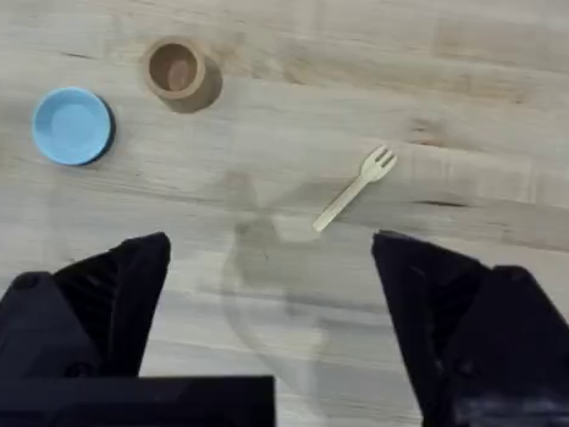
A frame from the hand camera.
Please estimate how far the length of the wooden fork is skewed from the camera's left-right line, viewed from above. Roughly 44 degrees.
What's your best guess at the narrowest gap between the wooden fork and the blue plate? Roughly 8.8in.
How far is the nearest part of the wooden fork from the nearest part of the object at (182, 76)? Roughly 6.1in.
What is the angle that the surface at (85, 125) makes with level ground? Roughly 1 degree.
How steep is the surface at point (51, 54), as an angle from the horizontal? Roughly 0 degrees.
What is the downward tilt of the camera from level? Roughly 88 degrees.
